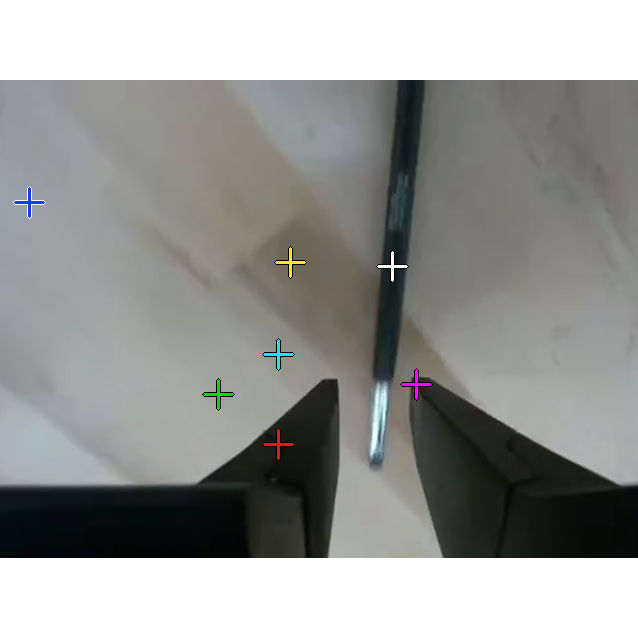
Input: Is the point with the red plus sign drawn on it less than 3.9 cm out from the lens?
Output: No.
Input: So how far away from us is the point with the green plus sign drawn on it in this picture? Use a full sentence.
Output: Along the camera's viewing axis, the point with the green plus sign drawn on it is 13.3 cm out.
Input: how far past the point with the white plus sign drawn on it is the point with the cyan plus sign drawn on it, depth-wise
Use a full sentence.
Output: Relative to the camera, the point with the cyan plus sign drawn on it is deeper than the point with the white plus sign drawn on it by 2.1 cm.
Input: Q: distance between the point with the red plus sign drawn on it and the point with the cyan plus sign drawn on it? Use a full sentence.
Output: The distance from the point with the red plus sign drawn on it to the point with the cyan plus sign drawn on it is 5.3 cm.
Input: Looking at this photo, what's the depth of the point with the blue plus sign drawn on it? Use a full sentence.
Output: The depth of the point with the blue plus sign drawn on it is 11.2 cm.
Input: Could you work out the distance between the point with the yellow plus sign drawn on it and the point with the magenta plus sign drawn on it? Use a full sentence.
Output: The segment joining the point with the yellow plus sign drawn on it and the point with the magenta plus sign drawn on it has a length of 4.3 cm.
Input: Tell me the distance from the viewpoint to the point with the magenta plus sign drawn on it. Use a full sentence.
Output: The distance from the camera to the point with the magenta plus sign drawn on it is 10.1 cm.
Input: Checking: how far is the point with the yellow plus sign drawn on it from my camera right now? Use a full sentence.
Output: The distance between the lens and the point with the yellow plus sign drawn on it is 10.7 cm.
